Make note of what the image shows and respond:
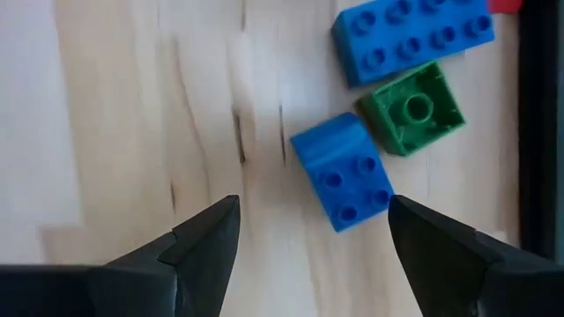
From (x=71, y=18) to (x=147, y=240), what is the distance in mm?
109

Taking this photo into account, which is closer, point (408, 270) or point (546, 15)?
point (408, 270)

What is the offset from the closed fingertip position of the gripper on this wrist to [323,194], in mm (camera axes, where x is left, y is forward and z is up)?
(-6, 14, 4)

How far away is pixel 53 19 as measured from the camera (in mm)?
128

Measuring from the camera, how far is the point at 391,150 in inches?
5.19

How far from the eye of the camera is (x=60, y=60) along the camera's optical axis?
12.9cm

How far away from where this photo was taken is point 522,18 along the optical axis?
142 mm

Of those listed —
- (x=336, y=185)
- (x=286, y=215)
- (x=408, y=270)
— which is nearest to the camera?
(x=408, y=270)

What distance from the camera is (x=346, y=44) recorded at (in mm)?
125

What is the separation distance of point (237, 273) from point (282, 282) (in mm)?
23

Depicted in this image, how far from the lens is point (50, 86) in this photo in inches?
5.11

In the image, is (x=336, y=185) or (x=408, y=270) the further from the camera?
(x=336, y=185)

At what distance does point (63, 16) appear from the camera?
0.420 ft

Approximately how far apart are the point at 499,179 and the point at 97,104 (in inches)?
8.15

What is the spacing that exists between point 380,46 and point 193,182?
0.347 ft

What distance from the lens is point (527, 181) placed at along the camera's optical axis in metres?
0.148

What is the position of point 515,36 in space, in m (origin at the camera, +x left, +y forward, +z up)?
(-0.118, 0.146, 0.064)

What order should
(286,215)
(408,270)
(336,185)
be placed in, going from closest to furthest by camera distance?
(408,270) < (336,185) < (286,215)

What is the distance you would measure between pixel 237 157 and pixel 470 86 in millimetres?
125

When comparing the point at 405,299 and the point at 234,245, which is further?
the point at 405,299

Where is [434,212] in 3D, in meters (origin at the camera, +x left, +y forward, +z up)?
(-0.046, 0.088, -0.016)

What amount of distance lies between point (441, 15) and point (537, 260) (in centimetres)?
10.6

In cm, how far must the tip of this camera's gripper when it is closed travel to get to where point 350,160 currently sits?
2.9

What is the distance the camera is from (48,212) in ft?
0.439

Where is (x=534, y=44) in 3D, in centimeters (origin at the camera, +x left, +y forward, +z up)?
(-12.2, 13.9, 5.7)

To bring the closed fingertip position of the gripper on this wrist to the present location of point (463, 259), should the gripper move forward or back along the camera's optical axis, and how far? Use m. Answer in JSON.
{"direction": "back", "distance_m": 0.044}

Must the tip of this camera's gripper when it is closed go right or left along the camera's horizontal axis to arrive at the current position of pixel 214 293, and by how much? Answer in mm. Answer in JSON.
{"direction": "left", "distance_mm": 31}
